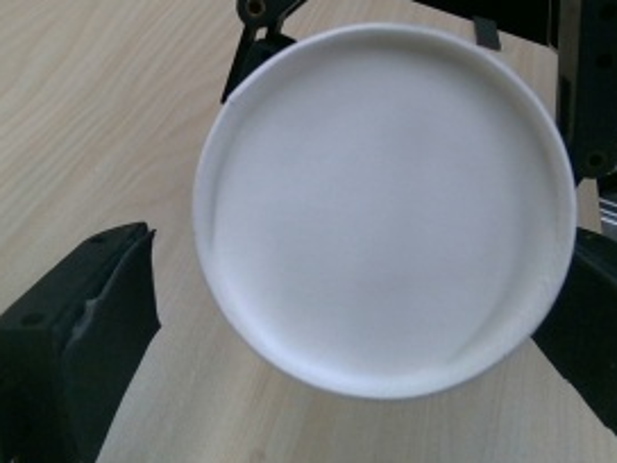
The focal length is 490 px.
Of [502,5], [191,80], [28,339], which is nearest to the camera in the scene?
[28,339]

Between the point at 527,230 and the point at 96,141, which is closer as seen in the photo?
the point at 527,230

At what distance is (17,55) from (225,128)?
0.948 feet

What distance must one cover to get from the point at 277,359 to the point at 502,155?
48 millimetres

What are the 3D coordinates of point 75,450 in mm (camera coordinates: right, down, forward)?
(-33, 31, 69)

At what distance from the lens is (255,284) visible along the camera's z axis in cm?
8.2

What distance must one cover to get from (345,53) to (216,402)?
0.162 metres

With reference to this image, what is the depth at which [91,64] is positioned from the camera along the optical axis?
0.992ft

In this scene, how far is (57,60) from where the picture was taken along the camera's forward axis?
0.299 metres

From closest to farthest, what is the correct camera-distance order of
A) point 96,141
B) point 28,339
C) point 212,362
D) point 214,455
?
point 28,339
point 214,455
point 212,362
point 96,141

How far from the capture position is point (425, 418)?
21.0 centimetres

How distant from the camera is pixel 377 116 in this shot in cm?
7.7

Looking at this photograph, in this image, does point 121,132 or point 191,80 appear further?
point 191,80

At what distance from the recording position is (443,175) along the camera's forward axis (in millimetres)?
79

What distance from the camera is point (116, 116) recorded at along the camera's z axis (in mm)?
279

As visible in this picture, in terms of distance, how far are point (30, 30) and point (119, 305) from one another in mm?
309

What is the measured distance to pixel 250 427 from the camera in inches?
7.67

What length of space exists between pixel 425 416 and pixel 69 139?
0.744ft

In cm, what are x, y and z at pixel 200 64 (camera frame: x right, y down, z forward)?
(-7.2, -11.1, 32.3)

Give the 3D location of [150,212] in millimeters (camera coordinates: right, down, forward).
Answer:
(-79, -10, 245)

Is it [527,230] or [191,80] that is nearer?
[527,230]

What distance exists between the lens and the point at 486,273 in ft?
0.266
